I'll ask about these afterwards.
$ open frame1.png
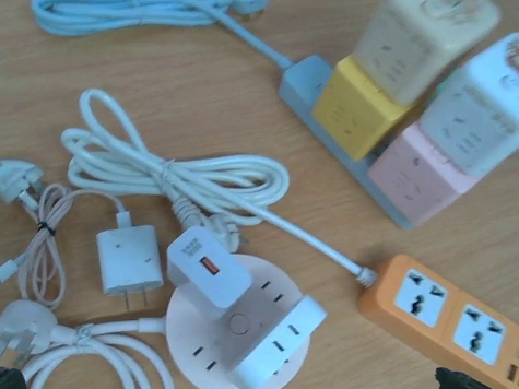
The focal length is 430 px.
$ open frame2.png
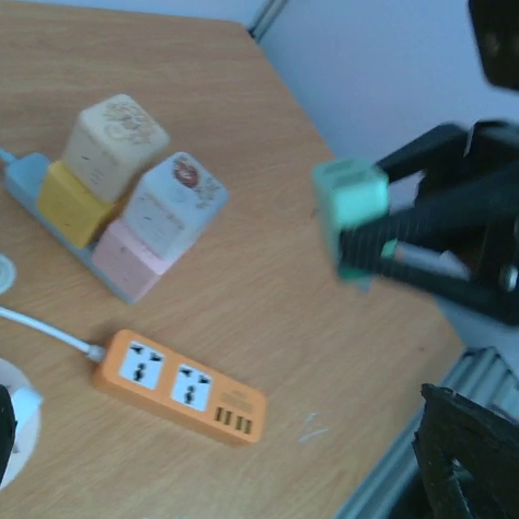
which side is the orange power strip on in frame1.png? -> right
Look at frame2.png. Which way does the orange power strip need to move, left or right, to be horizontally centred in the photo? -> right
